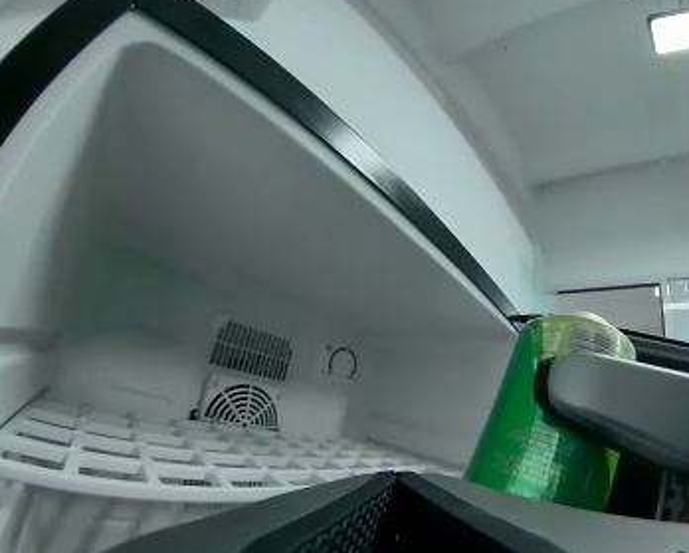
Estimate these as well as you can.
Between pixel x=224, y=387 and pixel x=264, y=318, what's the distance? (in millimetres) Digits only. 82
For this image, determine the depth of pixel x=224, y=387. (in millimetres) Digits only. 272
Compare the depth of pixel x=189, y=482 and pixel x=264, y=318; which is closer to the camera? pixel x=189, y=482
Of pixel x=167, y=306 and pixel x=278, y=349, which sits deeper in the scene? pixel x=278, y=349
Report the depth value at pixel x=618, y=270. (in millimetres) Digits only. 1732
